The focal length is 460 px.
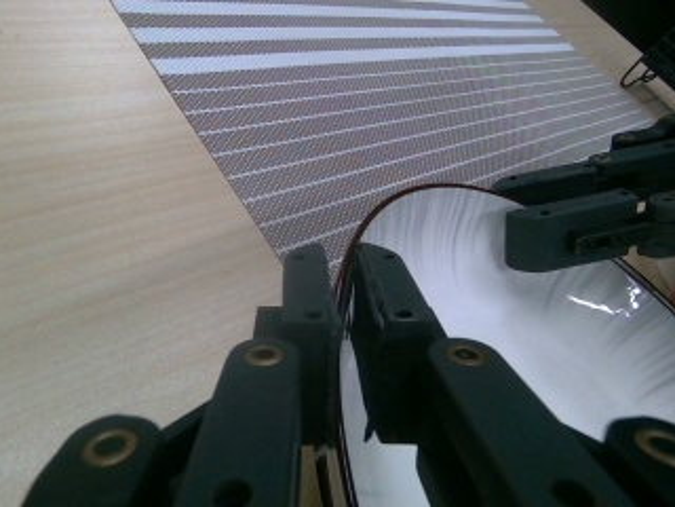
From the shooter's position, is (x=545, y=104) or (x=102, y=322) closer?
(x=102, y=322)

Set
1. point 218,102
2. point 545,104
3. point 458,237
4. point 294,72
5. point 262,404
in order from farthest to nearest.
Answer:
point 545,104 > point 294,72 > point 218,102 > point 458,237 > point 262,404

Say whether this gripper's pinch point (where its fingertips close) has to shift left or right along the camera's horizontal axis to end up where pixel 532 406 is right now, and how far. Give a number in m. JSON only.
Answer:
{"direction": "right", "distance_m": 0.026}

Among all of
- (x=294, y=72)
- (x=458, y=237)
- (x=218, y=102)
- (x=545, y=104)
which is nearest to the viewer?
(x=458, y=237)

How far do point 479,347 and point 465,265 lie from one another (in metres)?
0.117

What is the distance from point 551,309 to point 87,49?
8.98 inches

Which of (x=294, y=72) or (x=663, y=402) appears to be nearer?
(x=663, y=402)

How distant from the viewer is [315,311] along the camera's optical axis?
0.081m

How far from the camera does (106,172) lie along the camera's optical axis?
0.161 m

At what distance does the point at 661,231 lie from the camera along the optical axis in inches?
6.35

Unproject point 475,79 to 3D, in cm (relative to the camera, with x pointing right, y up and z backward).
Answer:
(10.1, 12.9, -34.8)

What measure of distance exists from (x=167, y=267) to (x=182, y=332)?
0.080 ft

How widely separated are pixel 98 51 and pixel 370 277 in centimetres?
17.8

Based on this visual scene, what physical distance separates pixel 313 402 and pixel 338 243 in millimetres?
119

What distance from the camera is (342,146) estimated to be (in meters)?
0.232

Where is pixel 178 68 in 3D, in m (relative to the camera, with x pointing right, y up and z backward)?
(-0.075, 0.087, -0.209)

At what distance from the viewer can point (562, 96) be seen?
0.404m

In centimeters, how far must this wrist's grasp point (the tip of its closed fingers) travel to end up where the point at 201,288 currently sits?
6.1

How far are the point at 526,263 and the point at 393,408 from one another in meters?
0.115

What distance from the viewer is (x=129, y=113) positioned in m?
0.181

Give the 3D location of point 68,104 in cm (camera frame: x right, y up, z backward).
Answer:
(-10.6, 5.9, -17.0)

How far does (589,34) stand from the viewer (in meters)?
0.556

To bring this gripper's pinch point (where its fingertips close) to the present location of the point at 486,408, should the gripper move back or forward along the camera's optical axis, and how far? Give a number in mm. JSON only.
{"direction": "back", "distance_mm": 54}

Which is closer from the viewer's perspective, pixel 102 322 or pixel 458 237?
pixel 102 322

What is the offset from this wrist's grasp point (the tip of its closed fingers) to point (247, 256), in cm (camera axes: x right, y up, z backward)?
(-3.3, 0.6, -5.6)

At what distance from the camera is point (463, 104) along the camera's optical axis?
1.036 feet

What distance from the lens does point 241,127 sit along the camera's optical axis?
206mm
